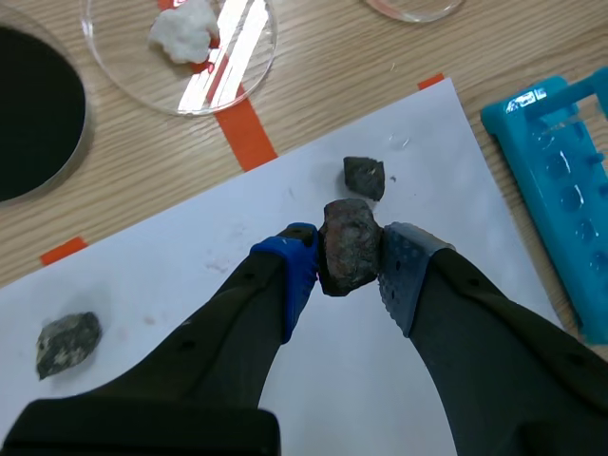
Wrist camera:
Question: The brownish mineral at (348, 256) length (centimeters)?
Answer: It's 3.5 centimeters long.

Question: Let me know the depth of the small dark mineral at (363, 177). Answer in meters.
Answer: Somewhere near 0.188 meters.

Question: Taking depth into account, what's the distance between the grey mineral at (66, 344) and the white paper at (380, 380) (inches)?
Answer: Approximately 5.9 inches.

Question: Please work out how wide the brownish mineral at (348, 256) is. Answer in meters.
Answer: I'd say 0.023 meters.

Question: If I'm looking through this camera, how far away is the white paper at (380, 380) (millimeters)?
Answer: About 201 millimeters from the camera.

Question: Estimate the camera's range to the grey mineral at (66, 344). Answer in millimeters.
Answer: The grey mineral at (66, 344) sits about 148 millimeters away.

